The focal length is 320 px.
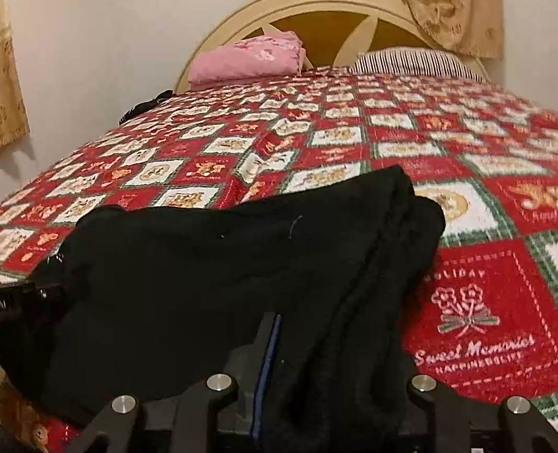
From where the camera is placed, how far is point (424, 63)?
4.225 feet

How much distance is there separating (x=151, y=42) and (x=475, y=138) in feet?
7.141

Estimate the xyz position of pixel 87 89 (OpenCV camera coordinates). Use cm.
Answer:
(-129.5, -90.3, 172.1)

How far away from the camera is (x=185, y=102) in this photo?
119.2 cm

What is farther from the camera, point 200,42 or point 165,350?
point 200,42

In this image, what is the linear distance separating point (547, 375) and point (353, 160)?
0.306 m

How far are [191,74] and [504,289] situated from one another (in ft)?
5.518

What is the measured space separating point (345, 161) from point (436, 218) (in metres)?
0.215

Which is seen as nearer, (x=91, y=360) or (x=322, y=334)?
(x=322, y=334)

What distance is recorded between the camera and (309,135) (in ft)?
1.668

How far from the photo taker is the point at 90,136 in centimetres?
181.2

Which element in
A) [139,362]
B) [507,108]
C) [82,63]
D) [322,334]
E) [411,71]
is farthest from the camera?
[82,63]

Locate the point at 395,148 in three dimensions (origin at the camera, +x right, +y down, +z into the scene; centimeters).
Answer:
(14.6, -10.0, 38.4)

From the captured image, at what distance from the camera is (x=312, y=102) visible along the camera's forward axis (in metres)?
0.782

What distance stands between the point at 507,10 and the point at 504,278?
2084 mm

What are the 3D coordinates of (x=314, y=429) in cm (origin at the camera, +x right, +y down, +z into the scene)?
(0.8, 5.6, 7.6)

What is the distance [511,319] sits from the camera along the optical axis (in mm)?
115

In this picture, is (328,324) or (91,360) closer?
(328,324)

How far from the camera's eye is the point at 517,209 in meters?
0.173

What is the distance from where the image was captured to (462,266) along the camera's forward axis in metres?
0.151

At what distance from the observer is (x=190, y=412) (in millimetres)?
65

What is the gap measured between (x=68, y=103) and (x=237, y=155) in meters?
1.803

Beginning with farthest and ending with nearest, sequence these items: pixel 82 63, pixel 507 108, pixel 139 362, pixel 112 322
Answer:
pixel 82 63 → pixel 507 108 → pixel 112 322 → pixel 139 362
